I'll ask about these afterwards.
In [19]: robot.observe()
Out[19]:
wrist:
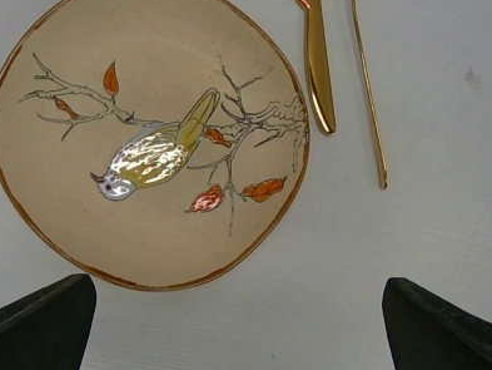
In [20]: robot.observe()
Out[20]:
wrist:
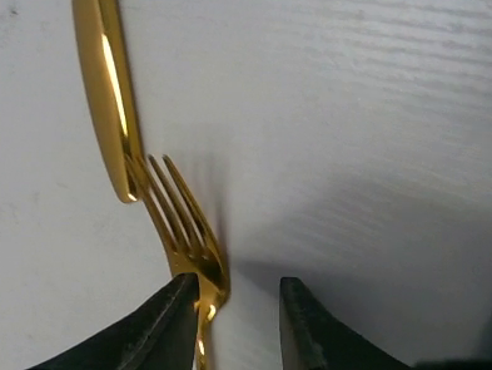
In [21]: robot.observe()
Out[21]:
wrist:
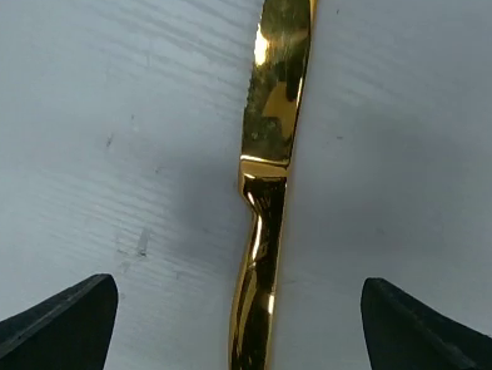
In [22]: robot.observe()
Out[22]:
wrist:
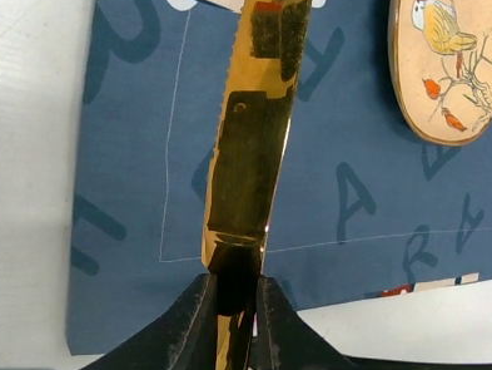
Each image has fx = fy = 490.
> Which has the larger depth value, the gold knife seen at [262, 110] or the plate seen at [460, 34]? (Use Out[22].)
plate
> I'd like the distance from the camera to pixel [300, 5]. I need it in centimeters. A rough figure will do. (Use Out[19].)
37
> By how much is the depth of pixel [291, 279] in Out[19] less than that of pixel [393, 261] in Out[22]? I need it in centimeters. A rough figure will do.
7
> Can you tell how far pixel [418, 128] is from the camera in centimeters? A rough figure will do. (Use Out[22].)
37
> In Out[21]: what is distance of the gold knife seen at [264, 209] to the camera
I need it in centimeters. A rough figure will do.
18
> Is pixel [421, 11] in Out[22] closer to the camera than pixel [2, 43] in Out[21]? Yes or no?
no
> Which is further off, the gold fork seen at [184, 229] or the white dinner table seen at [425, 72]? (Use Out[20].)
gold fork
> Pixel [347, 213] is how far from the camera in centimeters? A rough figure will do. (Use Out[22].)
37
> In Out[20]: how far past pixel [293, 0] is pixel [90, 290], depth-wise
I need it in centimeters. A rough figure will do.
7
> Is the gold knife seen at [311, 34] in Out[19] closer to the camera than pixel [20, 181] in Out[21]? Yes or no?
no
